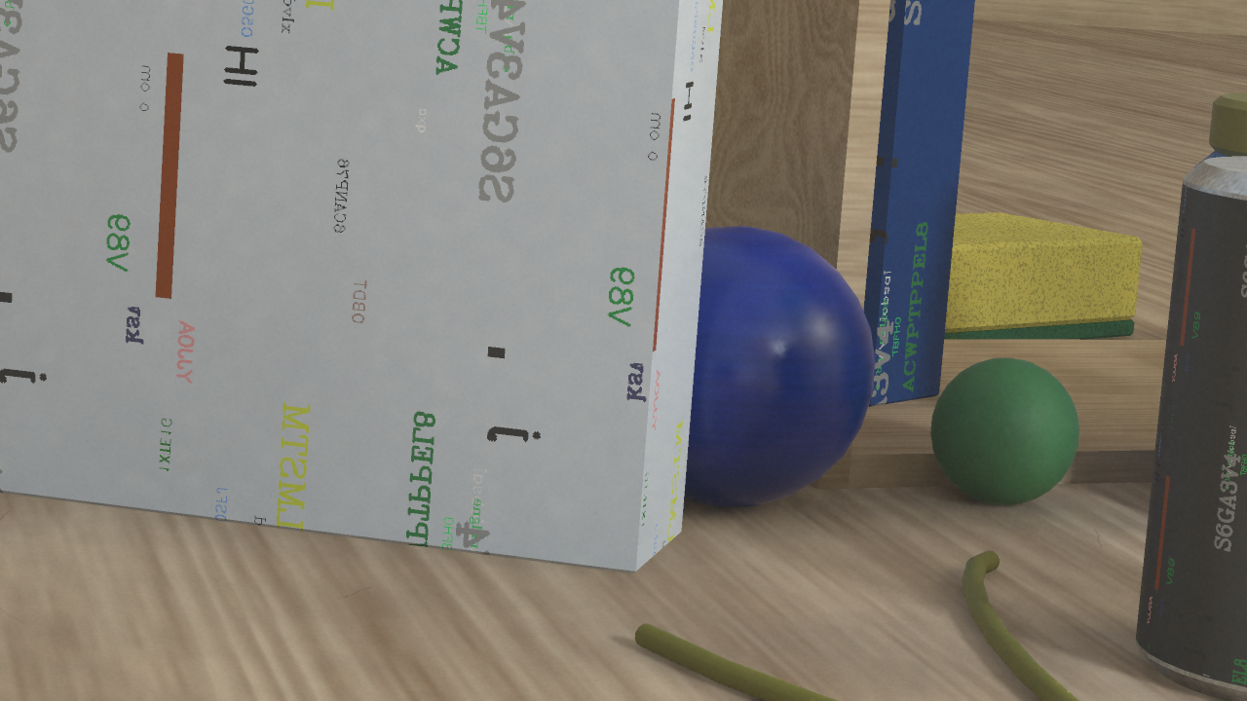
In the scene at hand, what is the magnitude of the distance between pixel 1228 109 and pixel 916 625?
19.6cm

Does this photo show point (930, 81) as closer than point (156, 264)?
No

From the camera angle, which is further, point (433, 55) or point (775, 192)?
point (775, 192)

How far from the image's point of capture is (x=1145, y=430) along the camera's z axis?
0.905 metres

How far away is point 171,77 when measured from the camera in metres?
0.724

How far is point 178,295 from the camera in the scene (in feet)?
2.399

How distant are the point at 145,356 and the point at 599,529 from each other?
0.119 m

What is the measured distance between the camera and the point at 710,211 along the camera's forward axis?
2.918ft

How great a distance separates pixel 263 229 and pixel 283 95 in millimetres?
32

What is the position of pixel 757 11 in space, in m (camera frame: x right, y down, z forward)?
(0.038, -0.096, 0.863)

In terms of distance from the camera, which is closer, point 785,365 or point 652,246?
point 652,246

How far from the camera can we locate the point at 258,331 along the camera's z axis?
0.728 metres

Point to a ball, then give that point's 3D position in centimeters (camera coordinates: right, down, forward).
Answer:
(773, 369), at (3.7, 0.5, 76.0)

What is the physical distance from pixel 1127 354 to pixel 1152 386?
2.55 inches

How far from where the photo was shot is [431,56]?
2.324ft

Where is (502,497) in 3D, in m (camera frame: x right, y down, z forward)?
(-0.029, 0.034, 0.719)

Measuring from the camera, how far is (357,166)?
71.6 centimetres

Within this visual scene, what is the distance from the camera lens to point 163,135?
727 millimetres
